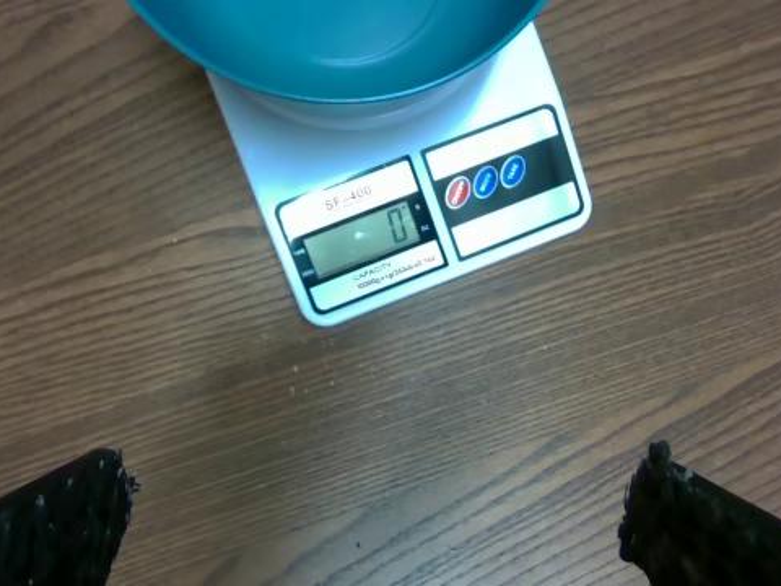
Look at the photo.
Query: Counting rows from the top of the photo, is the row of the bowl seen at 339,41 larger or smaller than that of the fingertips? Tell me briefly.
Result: The row number is smaller for the bowl seen at 339,41.
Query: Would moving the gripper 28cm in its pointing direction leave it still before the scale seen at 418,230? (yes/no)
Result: no
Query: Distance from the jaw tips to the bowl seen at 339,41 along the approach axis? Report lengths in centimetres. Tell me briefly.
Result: Close to 20.4cm.
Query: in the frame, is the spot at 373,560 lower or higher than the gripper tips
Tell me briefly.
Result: The spot at 373,560 is lower in the frame.
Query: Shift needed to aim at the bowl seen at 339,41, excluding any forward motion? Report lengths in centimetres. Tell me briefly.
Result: It needs 2.3cm left and 7.0cm up.
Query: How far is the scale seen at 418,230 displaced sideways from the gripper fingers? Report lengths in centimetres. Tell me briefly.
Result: Maybe 1.5cm right.
